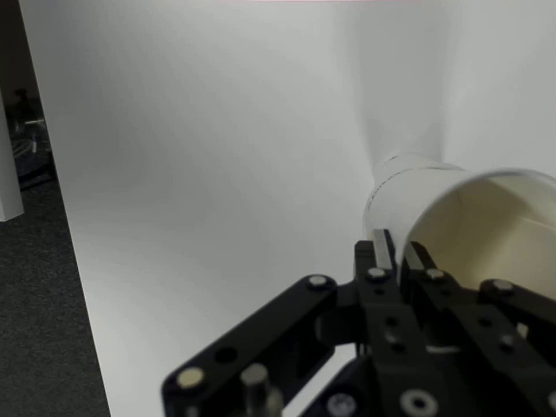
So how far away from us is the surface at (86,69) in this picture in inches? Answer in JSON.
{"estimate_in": 13.5}
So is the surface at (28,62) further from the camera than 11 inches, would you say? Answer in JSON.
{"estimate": true}
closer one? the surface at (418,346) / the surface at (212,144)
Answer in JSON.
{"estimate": "surface at (418,346)"}
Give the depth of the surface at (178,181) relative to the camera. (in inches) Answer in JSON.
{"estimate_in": 14.3}
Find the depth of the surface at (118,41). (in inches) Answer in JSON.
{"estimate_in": 13.0}
